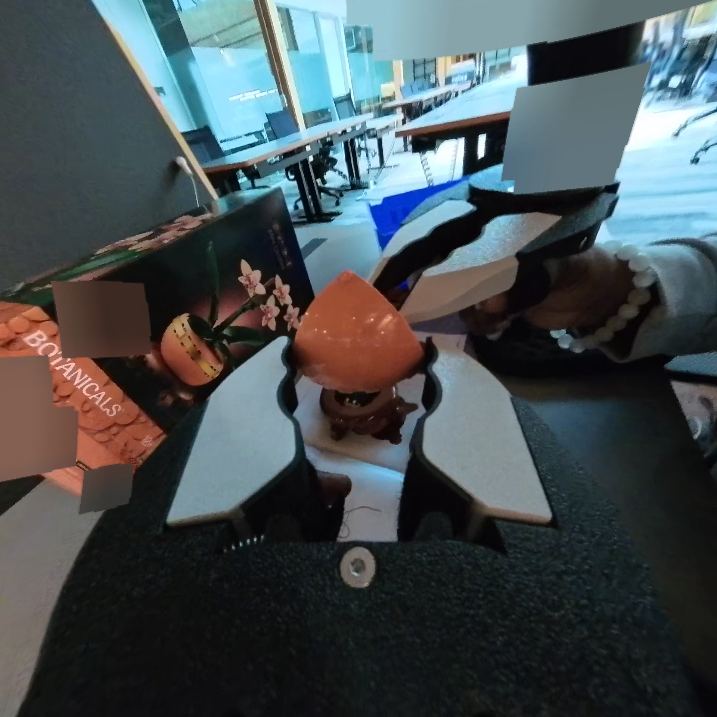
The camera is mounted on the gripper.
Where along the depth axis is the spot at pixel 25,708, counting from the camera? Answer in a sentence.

The camera sees the spot at pixel 25,708 at a depth of 0.040 m.

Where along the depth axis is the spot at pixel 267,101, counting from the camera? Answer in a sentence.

The camera sees the spot at pixel 267,101 at a depth of 4.093 m.

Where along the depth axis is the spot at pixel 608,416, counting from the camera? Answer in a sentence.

The camera sees the spot at pixel 608,416 at a depth of 0.258 m.

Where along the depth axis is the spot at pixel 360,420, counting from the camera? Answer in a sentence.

The camera sees the spot at pixel 360,420 at a depth of 0.273 m.

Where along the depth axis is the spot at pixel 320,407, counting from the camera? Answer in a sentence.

The camera sees the spot at pixel 320,407 at a depth of 0.297 m.

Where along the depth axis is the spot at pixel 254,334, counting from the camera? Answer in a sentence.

The camera sees the spot at pixel 254,334 at a depth of 0.305 m.

